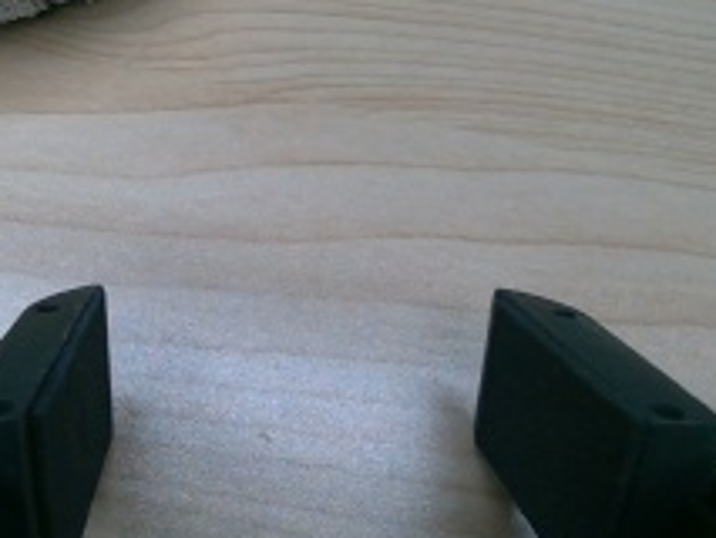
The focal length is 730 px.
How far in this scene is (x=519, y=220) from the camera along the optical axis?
137mm

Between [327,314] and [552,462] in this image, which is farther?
[327,314]

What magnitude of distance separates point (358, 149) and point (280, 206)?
20 mm

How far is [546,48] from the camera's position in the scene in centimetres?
16.3

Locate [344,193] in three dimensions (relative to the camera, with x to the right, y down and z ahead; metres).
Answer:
(-0.003, -0.013, 0.134)

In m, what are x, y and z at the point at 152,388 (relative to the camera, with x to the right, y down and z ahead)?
(-0.031, 0.018, 0.108)

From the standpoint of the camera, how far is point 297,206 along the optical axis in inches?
5.14

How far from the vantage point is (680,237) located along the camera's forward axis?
14.0 centimetres

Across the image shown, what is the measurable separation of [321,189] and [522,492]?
6.6cm

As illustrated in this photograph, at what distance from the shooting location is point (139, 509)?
97 mm

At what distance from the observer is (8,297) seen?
0.367 feet

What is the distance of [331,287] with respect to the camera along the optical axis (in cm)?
12.3

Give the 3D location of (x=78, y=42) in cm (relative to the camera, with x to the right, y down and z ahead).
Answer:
(-5.7, -4.6, 14.5)

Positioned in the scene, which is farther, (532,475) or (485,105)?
(485,105)

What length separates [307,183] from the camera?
0.439 ft

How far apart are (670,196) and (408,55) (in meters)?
0.057

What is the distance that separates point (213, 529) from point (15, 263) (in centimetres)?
5.6

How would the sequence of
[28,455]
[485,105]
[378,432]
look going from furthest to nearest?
1. [485,105]
2. [378,432]
3. [28,455]

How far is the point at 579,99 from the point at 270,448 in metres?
0.096

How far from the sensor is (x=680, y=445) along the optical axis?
7.0 centimetres

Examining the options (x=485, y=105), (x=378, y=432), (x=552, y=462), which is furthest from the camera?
(x=485, y=105)

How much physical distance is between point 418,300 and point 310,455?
33mm
